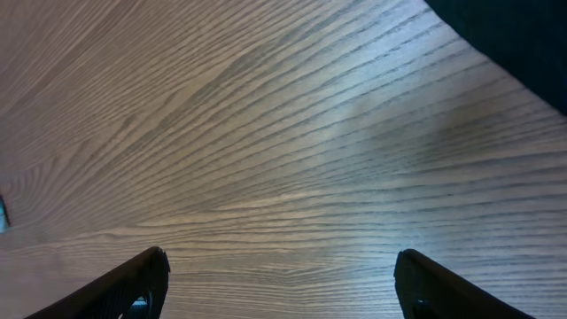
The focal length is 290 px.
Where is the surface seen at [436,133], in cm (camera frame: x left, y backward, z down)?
(-10.1, -18.6, -1.6)

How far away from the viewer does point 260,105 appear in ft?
0.776

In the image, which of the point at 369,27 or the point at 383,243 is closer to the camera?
the point at 369,27

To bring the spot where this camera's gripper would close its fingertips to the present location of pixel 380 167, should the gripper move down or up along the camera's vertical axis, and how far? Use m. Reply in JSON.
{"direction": "up", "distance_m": 0.029}

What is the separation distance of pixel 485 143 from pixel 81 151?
0.430 meters

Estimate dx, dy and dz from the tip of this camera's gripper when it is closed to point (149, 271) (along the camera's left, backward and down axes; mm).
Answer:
(38, 12, -2)

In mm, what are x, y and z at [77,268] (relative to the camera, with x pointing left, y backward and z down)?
(338, -473, 182)

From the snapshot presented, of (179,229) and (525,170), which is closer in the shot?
(525,170)

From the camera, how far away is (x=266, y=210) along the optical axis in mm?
265

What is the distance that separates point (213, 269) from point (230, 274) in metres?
0.025

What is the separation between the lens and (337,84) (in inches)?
8.03

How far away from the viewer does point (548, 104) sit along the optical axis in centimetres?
15.6

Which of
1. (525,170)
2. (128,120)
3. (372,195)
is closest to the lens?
(525,170)

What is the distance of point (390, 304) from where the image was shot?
23.6 cm

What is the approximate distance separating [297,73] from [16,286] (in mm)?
813

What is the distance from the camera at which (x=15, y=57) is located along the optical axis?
14.69 inches

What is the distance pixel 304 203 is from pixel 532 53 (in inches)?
6.89

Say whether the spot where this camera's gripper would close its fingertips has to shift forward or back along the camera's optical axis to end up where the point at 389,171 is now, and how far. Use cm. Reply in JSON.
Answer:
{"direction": "forward", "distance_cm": 11.1}

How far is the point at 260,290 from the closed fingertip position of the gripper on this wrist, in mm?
228

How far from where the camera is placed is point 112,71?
30.0cm

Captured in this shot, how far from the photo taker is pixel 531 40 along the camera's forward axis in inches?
5.94

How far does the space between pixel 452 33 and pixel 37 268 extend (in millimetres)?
743

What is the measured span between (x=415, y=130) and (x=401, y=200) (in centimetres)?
5.2

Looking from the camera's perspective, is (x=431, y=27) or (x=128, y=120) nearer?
(x=431, y=27)

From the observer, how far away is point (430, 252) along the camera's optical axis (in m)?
0.210

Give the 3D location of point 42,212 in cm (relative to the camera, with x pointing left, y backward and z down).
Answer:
(39.2, -46.9, 8.9)

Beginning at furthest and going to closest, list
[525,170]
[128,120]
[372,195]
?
[128,120], [372,195], [525,170]
